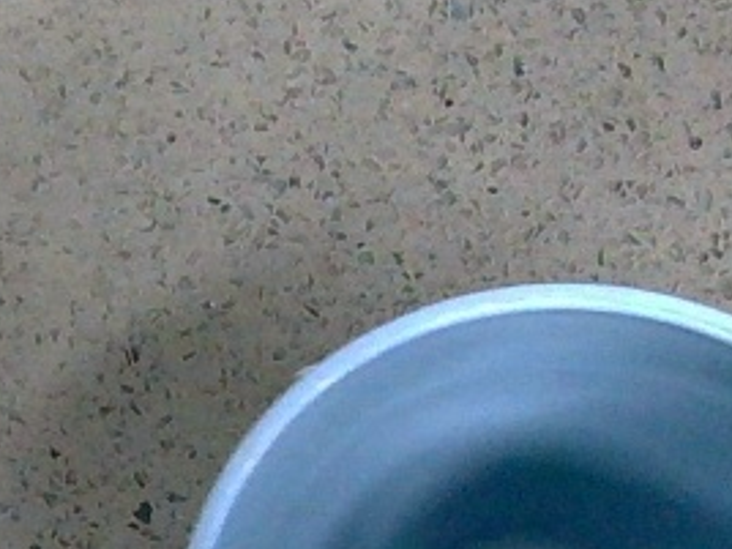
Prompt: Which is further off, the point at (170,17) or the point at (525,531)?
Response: The point at (170,17).

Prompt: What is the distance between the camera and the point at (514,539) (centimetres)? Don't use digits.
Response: Nineteen centimetres.

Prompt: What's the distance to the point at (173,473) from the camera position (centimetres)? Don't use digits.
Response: Twenty-one centimetres.

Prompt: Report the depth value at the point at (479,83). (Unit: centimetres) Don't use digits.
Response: Twenty-three centimetres.

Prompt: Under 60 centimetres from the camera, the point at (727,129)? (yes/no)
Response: Yes.

